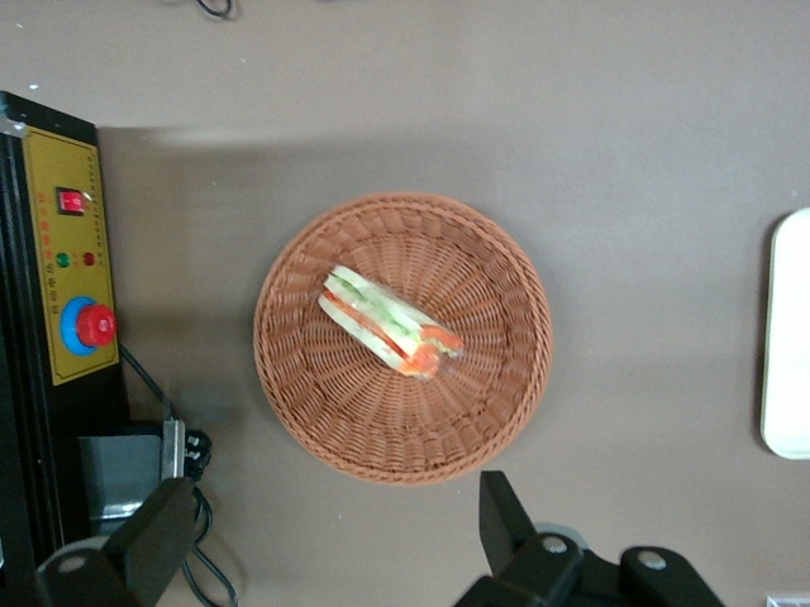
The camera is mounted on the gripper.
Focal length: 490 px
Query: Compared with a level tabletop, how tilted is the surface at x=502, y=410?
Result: Approx. 59°.
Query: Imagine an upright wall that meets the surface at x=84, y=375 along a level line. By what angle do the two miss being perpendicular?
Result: Approx. 89°.
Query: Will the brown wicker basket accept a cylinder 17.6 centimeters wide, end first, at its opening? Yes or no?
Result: Yes.
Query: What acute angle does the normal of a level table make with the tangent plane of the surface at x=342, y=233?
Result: Approx. 32°.
